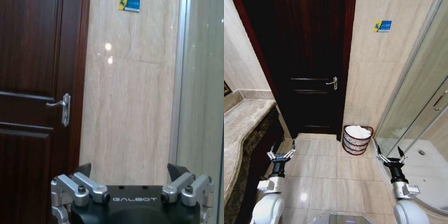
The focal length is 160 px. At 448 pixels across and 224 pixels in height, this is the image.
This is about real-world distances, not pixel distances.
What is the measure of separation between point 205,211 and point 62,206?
0.15m

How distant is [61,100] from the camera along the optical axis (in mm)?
1035

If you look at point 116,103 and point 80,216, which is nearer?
point 80,216

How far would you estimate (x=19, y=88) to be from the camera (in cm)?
103.6

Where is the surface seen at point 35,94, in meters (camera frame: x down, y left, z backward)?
(-0.086, 0.486, -1.035)

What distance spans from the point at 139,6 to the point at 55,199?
3.251ft

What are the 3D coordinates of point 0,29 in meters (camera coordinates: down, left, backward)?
(-0.389, 0.703, -1.044)

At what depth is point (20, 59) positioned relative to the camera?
3.413 feet

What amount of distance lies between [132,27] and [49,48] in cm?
53.7

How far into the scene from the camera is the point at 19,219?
1.03 meters

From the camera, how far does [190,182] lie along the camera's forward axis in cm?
15.2

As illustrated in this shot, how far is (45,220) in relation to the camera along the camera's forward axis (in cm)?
102.7

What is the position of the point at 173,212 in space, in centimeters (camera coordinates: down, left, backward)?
(6.1, -5.0, -12.3)

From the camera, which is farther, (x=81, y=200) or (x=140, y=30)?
(x=140, y=30)

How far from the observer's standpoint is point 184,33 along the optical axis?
93.1 cm

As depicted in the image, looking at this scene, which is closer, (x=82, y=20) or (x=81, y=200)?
(x=81, y=200)

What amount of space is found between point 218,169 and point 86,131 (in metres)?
0.66

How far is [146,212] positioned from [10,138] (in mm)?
1132

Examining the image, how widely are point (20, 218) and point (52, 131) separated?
1.532ft

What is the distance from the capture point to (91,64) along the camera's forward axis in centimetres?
94.1

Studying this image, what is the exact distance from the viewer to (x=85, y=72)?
0.94m
